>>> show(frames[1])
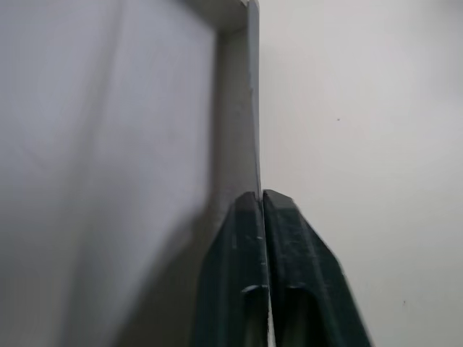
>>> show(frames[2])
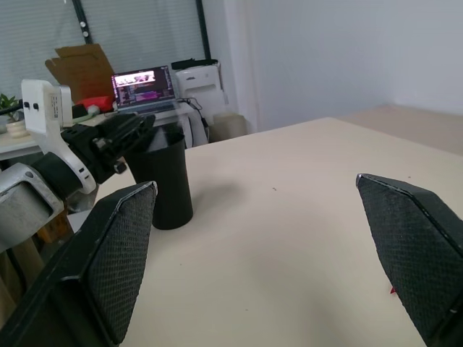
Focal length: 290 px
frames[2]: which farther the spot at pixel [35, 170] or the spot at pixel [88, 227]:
the spot at pixel [35, 170]
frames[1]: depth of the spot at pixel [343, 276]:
2.4 inches
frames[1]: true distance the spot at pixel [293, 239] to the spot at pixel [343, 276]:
0.5 inches
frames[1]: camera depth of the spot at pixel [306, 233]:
2.8 inches
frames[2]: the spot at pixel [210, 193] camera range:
17.6 inches
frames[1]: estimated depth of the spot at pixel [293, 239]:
2.7 inches
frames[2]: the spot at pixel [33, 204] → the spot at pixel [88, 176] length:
2.1 inches
